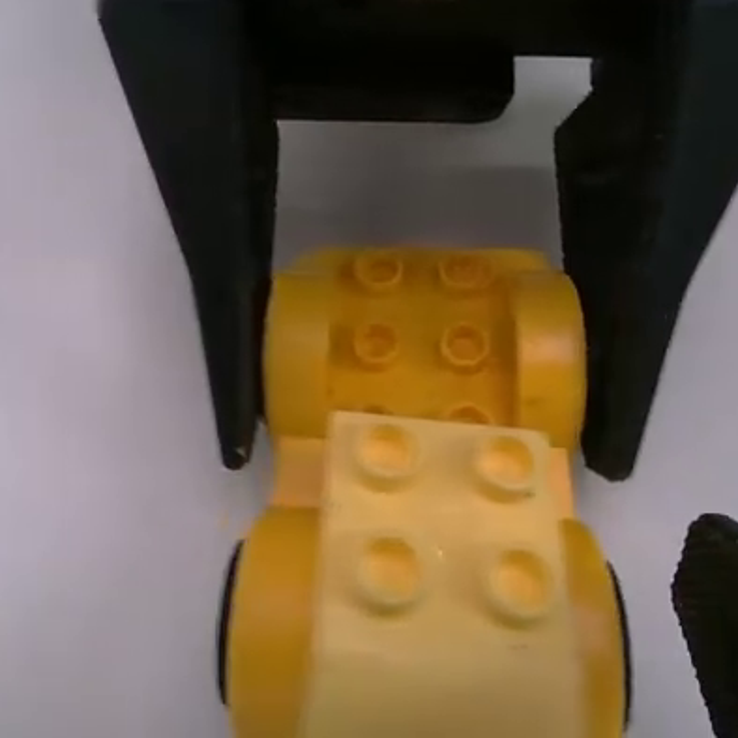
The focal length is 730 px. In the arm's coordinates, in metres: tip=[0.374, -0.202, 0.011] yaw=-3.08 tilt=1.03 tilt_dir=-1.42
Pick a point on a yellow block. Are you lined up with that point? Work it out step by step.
Yellow block: pixel (446, 665)
Spot straight below the gripper: (330, 566)
Offset right in the picture ≈ 0.014 m
Offset up in the picture ≈ -0.012 m
Picture right, in the arm's axes = (cos(yaw), sin(yaw)) = (cos(-3.08), sin(-3.08)) = (-0.998, -0.062)
Picture up, in the arm's axes = (-sin(yaw), cos(yaw)) = (0.062, -0.998)
Move = offset right × picture right + offset up × picture up = 0.014 × (-0.998, -0.062) + (-0.012) × (0.062, -0.998) = (-0.015, 0.011) m
Goal = tip + move = (0.374, -0.202) + (-0.015, 0.011) = (0.359, -0.191) m
Distance to move = √((-0.015)² + 0.011²) = 0.019 m
Lined up (within 0.02 m)? 0.019 < 0.02, so yes
